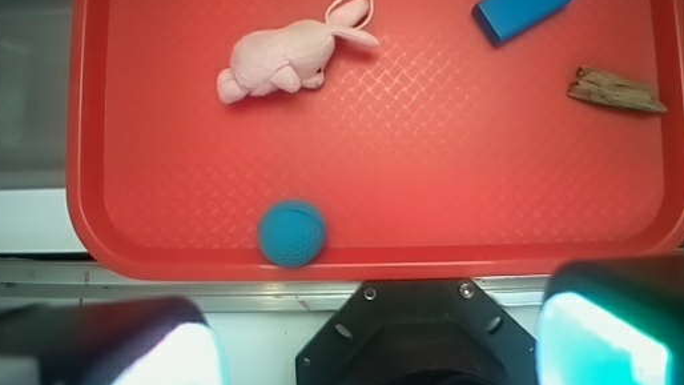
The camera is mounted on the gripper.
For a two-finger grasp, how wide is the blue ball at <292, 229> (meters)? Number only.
0.039
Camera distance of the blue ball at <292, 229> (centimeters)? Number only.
25.6
